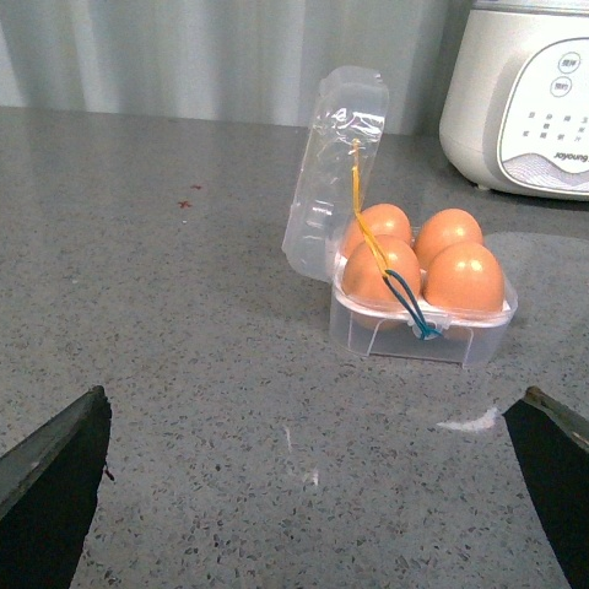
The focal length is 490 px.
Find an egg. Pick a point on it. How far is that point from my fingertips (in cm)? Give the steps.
Where the fingertips would meet: pixel (308, 405), depth: about 10.2 cm
Egg: pixel (464, 281), depth: about 24.7 cm
Forward = object depth - fingertip depth = 24.7 - 10.2 = 14.5 cm
Right of the fingertips: about 9.2 cm
Down from the fingertips: about -3.2 cm
Straight-line distance = sqrt(forward^2 + right^2 + down^2) = sqrt(14.5^2 + 9.2^2 + (-3.2)^2) = 17.5 cm
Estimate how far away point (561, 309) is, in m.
0.321
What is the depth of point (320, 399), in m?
0.238
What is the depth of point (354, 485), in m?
0.197
